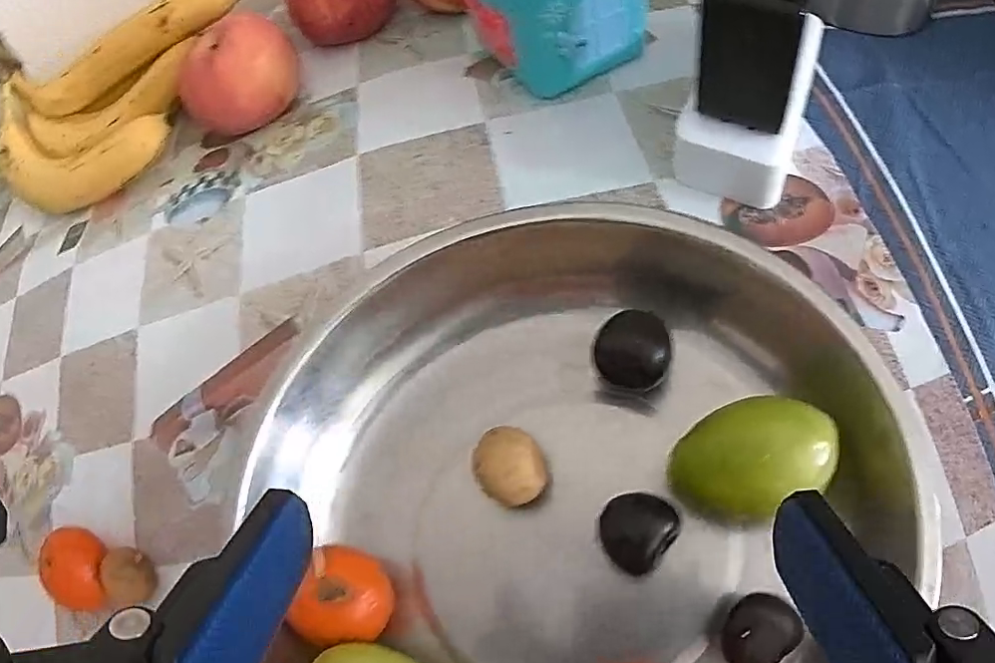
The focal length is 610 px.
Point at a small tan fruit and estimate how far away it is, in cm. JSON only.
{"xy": [508, 467], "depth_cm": 19.2}
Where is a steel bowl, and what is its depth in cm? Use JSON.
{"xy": [433, 341], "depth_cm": 23.0}
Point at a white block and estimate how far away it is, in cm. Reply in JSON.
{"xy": [731, 162], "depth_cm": 23.1}
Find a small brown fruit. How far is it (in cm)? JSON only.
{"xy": [129, 572], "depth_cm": 19.2}
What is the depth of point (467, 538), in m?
0.203
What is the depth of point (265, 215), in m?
0.282
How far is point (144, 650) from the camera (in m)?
0.061
